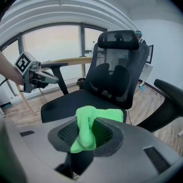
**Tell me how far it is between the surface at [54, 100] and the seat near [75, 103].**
Approximately 0.171 meters

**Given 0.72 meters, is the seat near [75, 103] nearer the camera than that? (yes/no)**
Yes

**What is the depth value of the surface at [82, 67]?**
Approximately 1.516 meters

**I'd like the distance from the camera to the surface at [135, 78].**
Approximately 0.310 meters

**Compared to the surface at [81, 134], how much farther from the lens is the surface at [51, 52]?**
Approximately 0.911 meters

